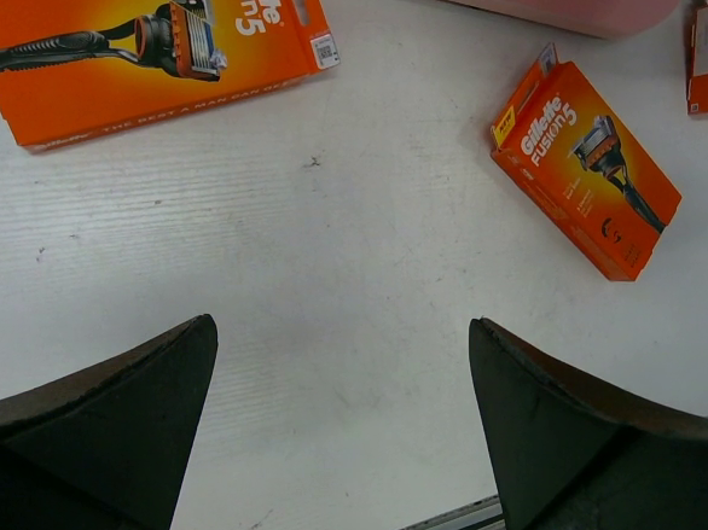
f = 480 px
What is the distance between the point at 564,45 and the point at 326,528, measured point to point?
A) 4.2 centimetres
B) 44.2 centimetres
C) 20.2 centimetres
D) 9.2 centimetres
B
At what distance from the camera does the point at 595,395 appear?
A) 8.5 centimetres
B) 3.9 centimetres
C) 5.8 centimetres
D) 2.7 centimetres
A
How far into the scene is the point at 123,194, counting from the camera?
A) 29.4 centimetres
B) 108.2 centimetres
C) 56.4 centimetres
A
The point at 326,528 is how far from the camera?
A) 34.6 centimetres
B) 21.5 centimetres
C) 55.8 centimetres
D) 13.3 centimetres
A
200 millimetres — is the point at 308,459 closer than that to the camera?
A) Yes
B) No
B
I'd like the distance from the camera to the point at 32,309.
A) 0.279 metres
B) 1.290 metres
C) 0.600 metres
A
